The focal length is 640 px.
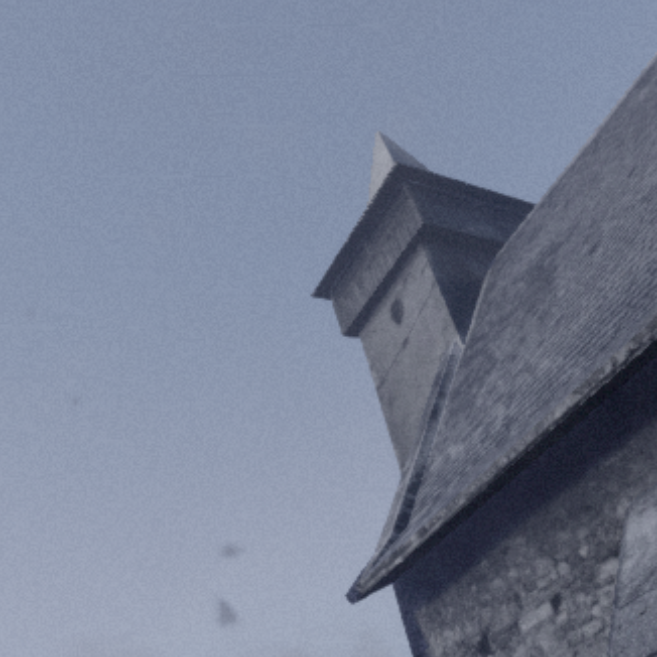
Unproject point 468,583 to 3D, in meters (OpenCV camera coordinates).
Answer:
(1.72, 2.98, 7.64)

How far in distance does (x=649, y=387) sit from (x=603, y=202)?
4.09 meters

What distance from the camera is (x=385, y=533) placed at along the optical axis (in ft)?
30.4

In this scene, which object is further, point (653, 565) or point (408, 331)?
point (408, 331)

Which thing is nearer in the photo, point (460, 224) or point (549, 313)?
point (549, 313)

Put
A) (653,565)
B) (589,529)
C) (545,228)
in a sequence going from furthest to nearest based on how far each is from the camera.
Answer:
1. (545,228)
2. (589,529)
3. (653,565)

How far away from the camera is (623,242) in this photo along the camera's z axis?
7.14 meters

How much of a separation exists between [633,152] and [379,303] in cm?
727

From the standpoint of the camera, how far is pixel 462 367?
1115 centimetres

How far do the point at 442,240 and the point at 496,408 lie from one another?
20.6 ft

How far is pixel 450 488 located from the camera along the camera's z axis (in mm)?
8170

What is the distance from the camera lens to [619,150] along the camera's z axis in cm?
935

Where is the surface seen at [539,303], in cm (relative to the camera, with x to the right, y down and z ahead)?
(311, -38, 899)

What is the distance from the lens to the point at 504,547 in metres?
7.12

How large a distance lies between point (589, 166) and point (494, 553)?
22.4ft

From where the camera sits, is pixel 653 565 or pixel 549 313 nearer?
pixel 653 565

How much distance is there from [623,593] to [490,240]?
1025 centimetres

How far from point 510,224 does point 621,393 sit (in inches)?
390

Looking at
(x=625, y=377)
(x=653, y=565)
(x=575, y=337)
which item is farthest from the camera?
(x=575, y=337)

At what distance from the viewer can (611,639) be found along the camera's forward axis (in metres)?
4.63

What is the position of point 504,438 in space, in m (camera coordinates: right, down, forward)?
(2.10, 1.26, 7.36)

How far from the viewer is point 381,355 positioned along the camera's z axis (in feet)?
47.8

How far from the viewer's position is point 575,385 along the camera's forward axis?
5.77m
